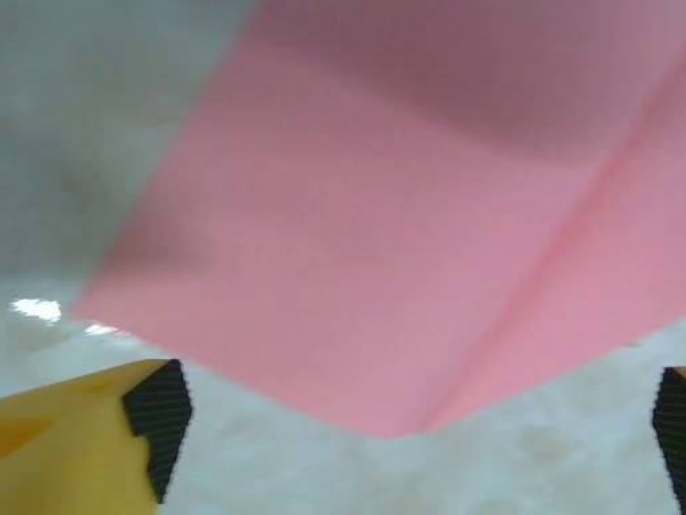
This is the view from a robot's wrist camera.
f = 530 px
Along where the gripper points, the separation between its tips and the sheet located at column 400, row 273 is 4.3 cm.
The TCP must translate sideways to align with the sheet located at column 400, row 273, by 0.6 cm to the left.
